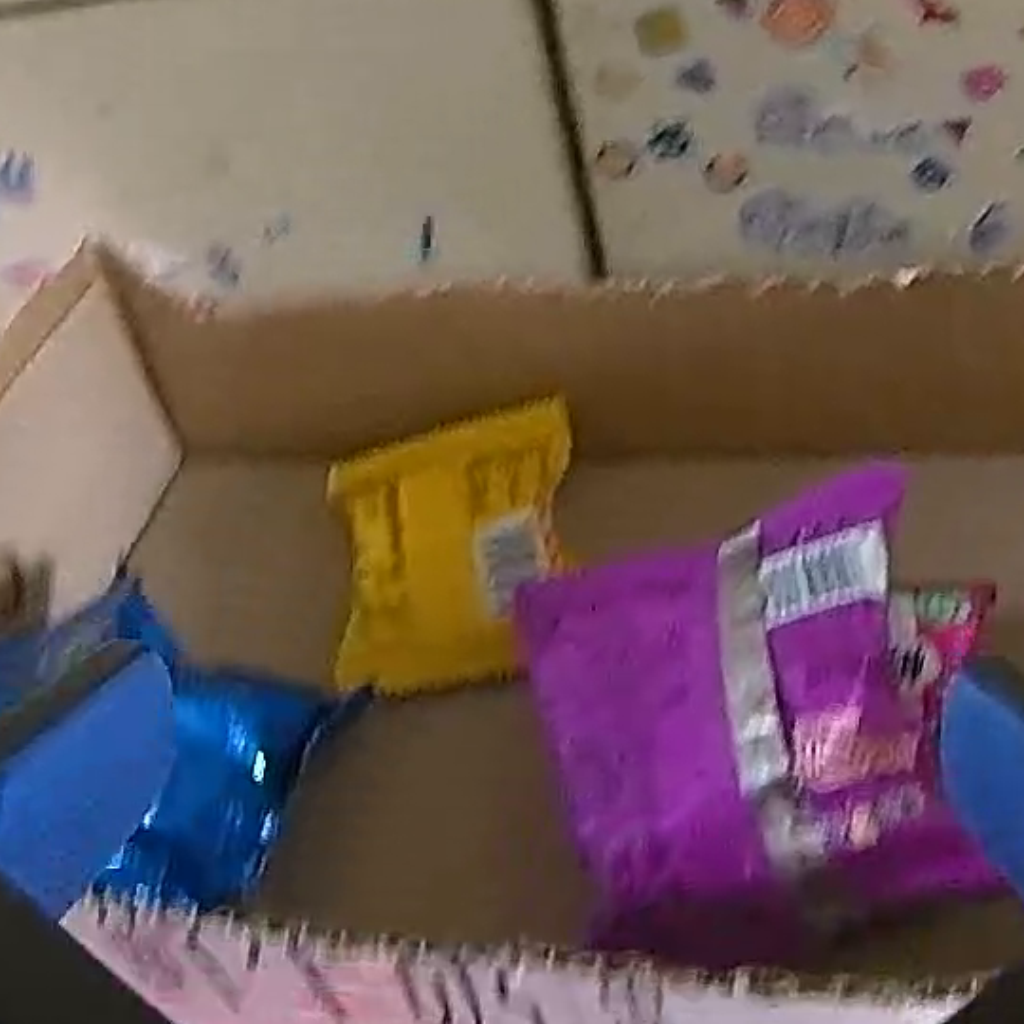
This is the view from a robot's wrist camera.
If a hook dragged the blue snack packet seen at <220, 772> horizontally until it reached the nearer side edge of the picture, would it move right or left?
Left.
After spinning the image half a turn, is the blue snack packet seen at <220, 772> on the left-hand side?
No.
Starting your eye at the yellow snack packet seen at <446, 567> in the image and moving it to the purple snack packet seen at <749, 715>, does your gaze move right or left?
Right.
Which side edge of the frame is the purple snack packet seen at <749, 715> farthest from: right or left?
Left.
